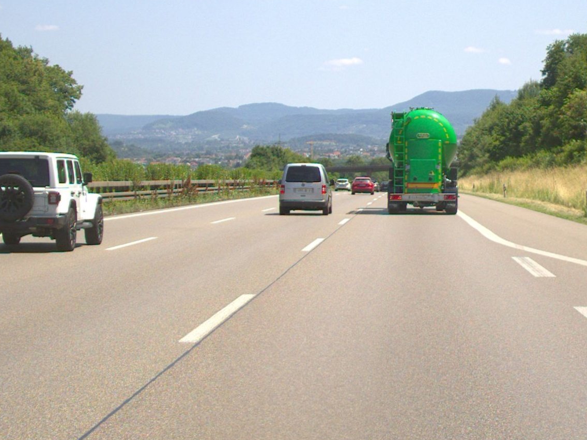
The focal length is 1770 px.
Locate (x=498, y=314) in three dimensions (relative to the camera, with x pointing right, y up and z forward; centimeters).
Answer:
(219, -100, 1889)

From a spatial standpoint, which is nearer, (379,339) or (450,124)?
(379,339)

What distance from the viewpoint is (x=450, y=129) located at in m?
63.1

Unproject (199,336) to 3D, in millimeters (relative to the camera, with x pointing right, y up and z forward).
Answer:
(-857, -1057, 16199)

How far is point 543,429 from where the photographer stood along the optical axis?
34.3 feet

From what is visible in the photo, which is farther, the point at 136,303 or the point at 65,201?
the point at 65,201

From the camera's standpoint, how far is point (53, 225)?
30.2 meters

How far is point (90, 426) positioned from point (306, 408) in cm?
154

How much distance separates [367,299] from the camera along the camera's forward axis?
68.7 feet

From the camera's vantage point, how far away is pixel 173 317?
1837 cm

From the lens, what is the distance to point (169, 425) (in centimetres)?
1059

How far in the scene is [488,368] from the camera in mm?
13807

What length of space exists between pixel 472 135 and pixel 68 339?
48.3m

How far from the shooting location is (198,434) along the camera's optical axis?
1029 cm

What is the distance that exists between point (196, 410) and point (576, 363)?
3.97 meters

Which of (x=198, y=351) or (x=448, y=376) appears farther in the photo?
(x=198, y=351)

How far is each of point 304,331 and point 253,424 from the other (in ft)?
20.6

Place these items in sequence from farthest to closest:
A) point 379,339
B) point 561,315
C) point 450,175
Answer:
point 450,175, point 561,315, point 379,339

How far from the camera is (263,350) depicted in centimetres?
1505

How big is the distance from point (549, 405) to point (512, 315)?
7166 millimetres

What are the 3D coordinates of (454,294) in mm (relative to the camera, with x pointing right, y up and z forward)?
(1990, -916, 21852)

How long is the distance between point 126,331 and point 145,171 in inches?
2101

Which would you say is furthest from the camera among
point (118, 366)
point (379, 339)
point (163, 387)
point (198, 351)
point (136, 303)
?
point (136, 303)
